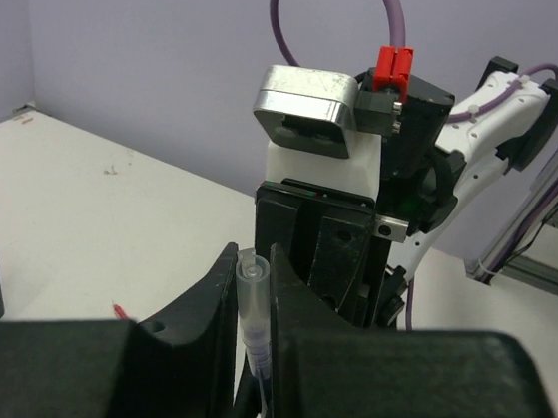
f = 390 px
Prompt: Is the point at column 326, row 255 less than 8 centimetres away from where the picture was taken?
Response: no

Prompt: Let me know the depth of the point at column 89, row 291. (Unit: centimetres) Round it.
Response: Along the camera's viewing axis, the point at column 89, row 291 is 52 centimetres out.

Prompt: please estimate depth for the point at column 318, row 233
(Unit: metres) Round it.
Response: Along the camera's viewing axis, the point at column 318, row 233 is 0.18 metres out.

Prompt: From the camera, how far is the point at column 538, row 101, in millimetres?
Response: The camera sees the point at column 538, row 101 at a depth of 403 millimetres.

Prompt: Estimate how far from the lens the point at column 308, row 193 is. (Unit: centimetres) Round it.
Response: Seen from the camera, the point at column 308, row 193 lies at a depth of 19 centimetres.

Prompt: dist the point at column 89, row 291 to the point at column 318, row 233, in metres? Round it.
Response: The segment joining the point at column 89, row 291 and the point at column 318, row 233 has a length of 0.44 metres.

